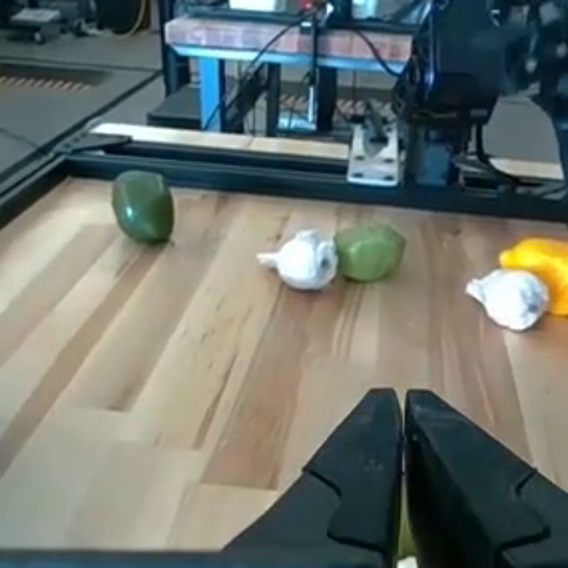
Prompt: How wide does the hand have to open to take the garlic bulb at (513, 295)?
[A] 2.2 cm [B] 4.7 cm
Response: B

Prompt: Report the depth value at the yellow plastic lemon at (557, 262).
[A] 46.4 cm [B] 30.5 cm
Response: A

